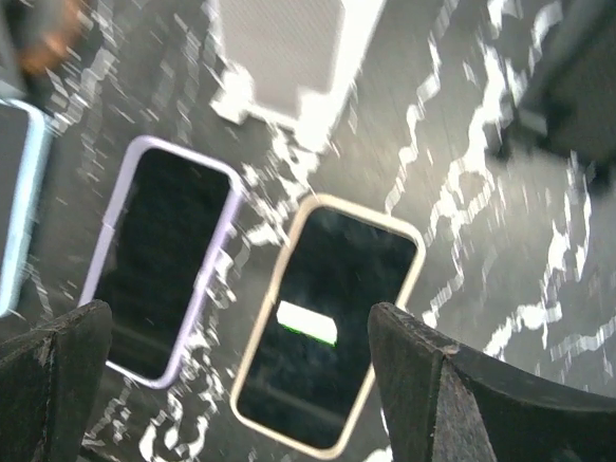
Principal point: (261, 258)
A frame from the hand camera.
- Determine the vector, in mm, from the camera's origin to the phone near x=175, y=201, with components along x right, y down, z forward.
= (-54, -36, 289)
